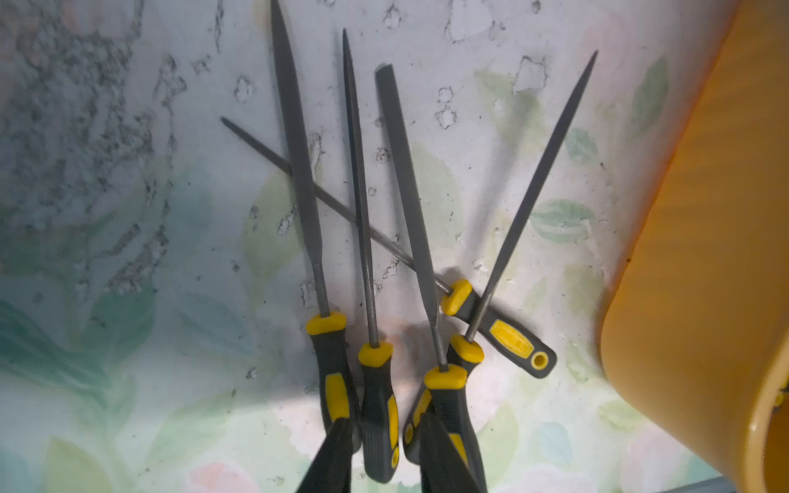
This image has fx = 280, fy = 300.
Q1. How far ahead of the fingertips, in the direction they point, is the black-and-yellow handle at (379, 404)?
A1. around 1.6 cm

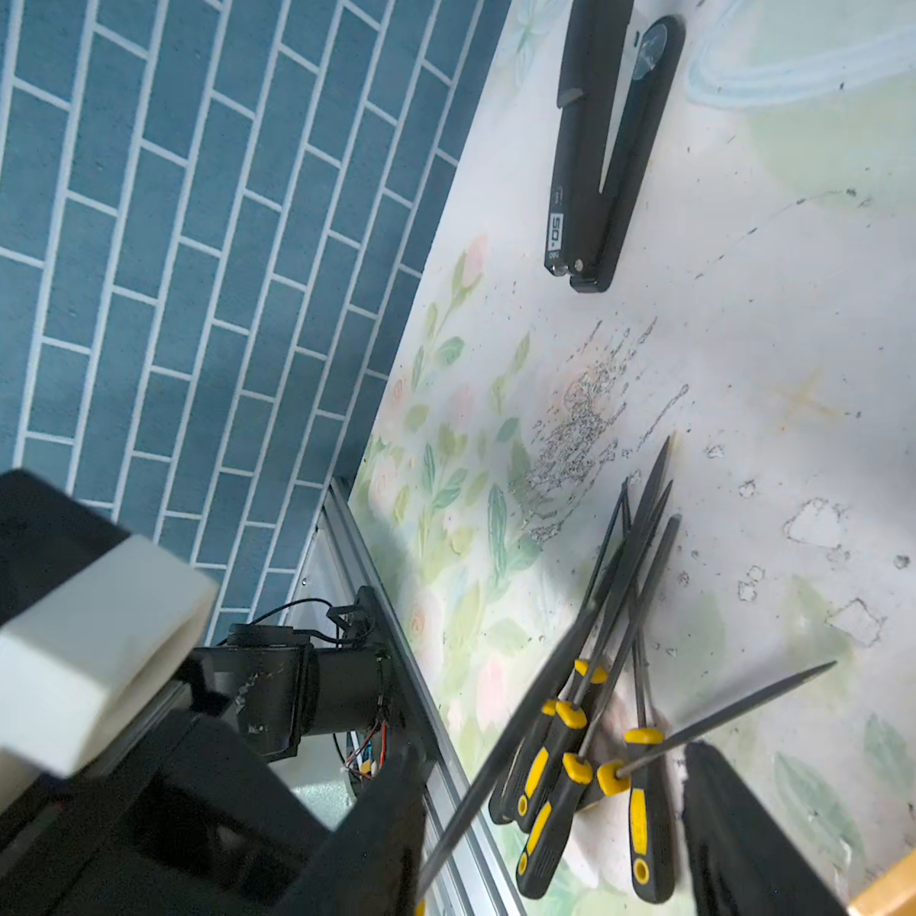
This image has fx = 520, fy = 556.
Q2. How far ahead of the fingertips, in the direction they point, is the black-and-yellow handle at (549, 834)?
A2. around 7.9 cm

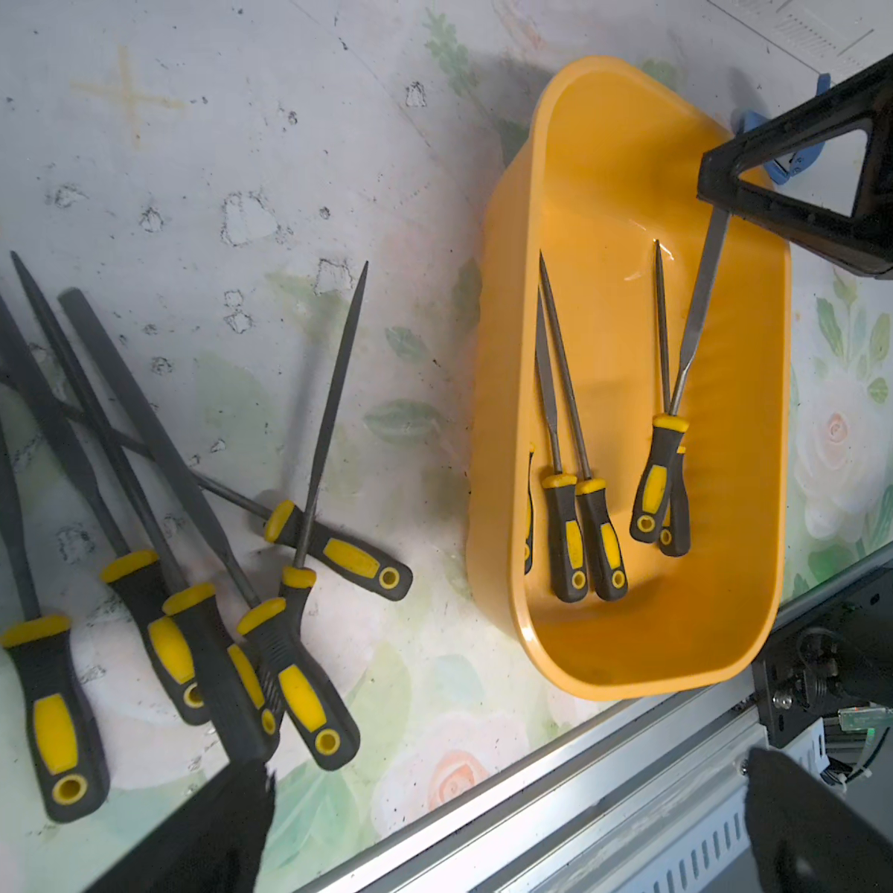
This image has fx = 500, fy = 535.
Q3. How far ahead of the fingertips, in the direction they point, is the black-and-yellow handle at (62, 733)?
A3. around 4.2 cm

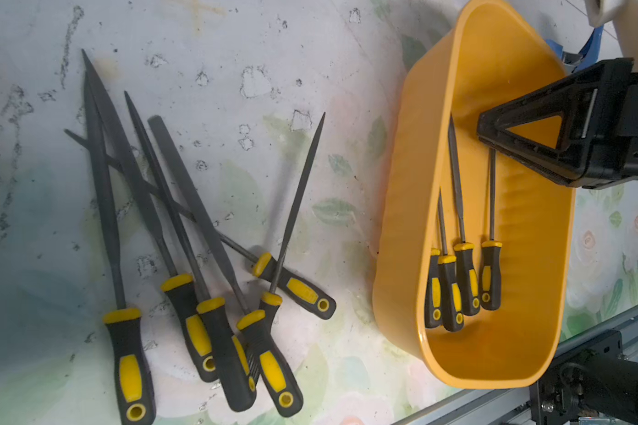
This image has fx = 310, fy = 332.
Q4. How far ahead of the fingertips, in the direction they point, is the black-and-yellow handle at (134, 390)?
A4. around 4.9 cm

